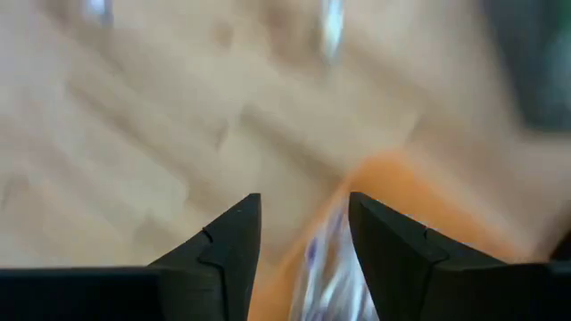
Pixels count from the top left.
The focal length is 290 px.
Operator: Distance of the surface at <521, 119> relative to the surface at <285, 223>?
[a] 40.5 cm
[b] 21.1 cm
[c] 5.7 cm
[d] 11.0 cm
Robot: [b]
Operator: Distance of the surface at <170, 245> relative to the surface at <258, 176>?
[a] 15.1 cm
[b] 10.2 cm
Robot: [b]
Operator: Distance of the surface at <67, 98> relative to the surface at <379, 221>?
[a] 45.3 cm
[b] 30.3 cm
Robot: [b]
